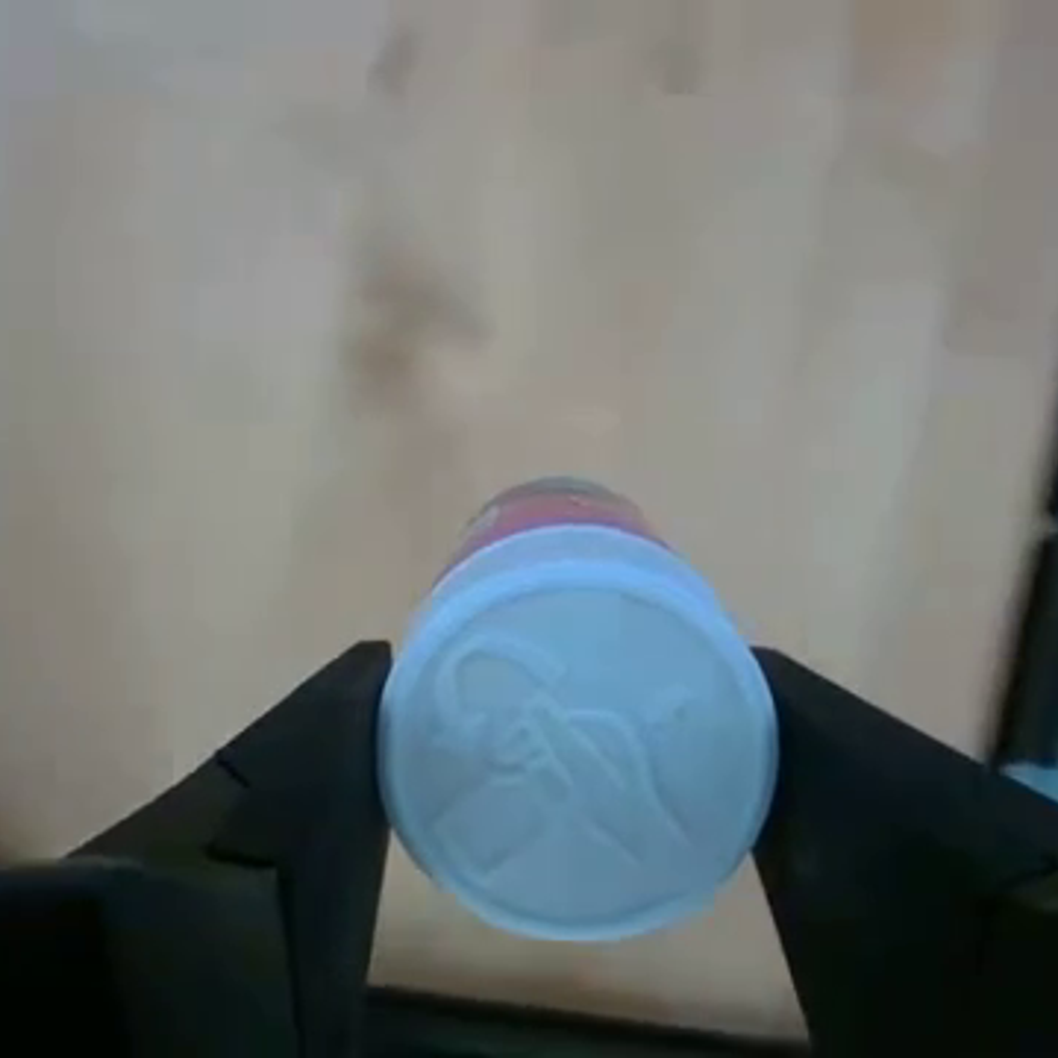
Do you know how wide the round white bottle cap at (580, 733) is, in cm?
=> 3.7 cm.
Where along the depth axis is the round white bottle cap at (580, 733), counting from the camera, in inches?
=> 3.5 in.
